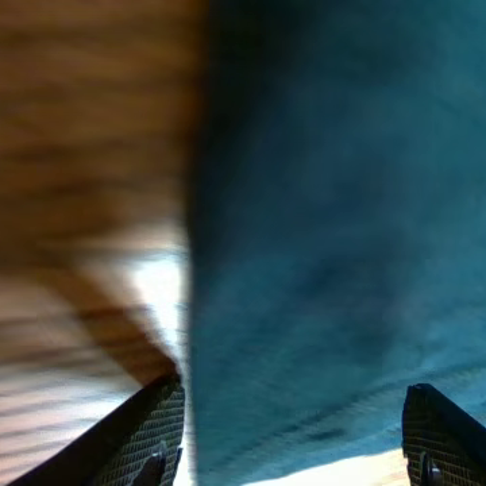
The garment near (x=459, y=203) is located 0.055 m from the end effector's fingertips.
